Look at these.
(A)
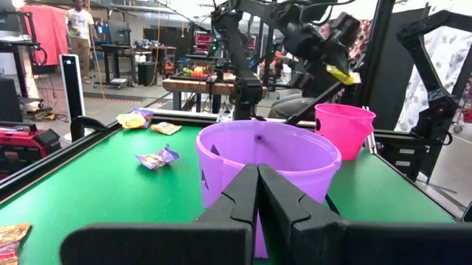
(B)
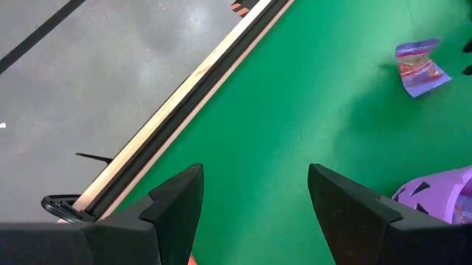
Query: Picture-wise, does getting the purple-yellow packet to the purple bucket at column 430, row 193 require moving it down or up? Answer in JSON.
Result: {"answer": "down"}
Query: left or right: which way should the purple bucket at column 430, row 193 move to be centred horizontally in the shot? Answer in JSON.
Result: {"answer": "left"}
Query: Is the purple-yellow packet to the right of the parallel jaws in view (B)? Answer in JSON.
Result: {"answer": true}
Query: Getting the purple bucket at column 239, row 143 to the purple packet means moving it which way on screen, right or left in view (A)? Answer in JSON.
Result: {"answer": "left"}
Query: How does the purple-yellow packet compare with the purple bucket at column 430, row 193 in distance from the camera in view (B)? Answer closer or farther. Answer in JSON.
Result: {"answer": "farther"}
